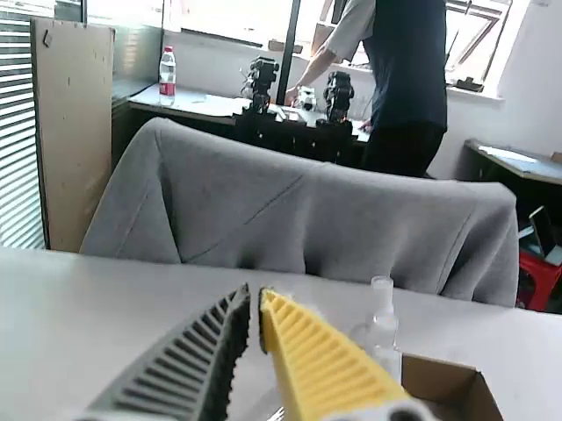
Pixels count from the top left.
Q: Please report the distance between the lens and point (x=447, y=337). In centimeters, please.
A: Approximately 50.6 cm.
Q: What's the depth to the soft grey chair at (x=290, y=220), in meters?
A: Looks like 0.511 m.
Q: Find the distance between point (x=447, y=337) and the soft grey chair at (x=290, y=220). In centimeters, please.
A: Estimated: 24.9 cm.
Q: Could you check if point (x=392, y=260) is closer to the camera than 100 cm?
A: Yes
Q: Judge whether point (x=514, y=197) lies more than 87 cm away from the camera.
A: No
